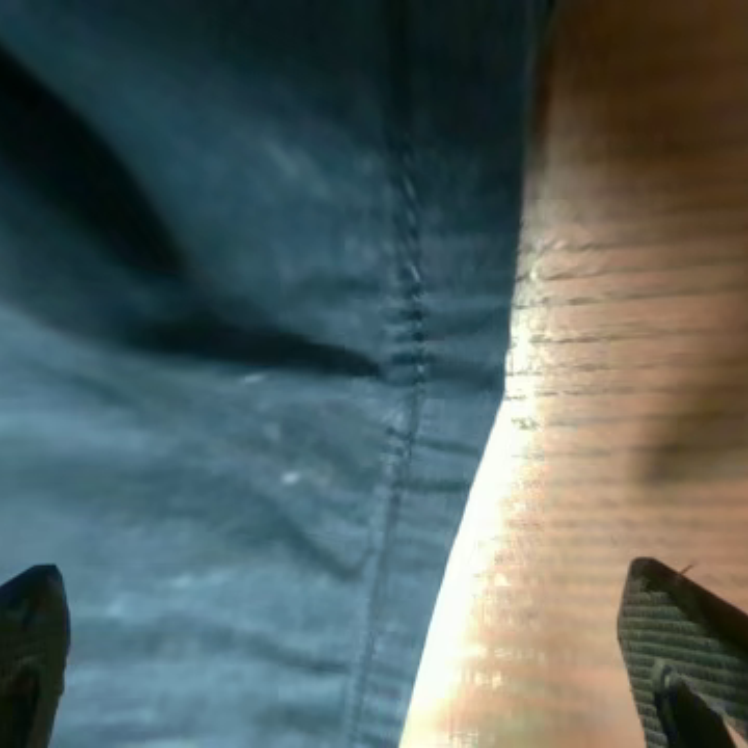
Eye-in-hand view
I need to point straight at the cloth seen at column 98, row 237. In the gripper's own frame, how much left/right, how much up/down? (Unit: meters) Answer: Left: 0.037 meters / up: 0.047 meters.
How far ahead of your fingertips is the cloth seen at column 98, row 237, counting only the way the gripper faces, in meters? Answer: 0.030 meters.
